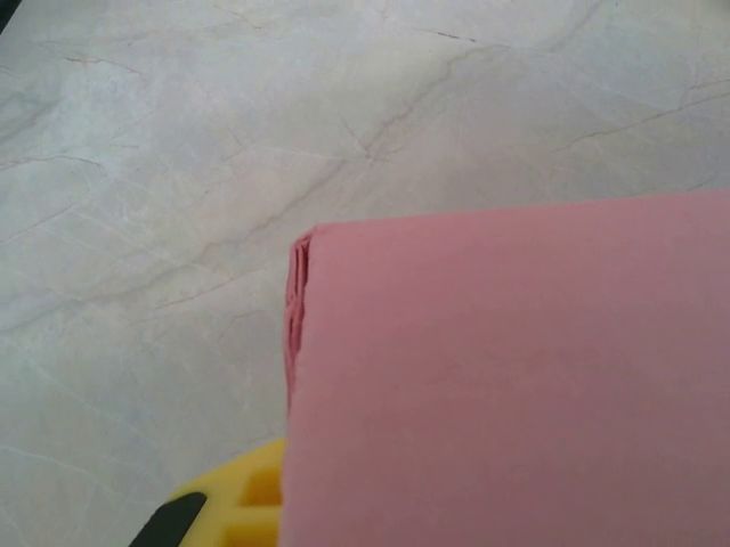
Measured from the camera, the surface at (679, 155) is 15.1 cm away.
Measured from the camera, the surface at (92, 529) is 13.7 cm away.
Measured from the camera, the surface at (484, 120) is 17.0 cm away.
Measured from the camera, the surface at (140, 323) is 16.2 cm away.
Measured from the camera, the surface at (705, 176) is 14.6 cm away.
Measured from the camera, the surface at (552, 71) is 17.3 cm away.
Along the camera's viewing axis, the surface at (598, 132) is 15.9 cm out.
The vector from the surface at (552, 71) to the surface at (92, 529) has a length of 22.6 cm.
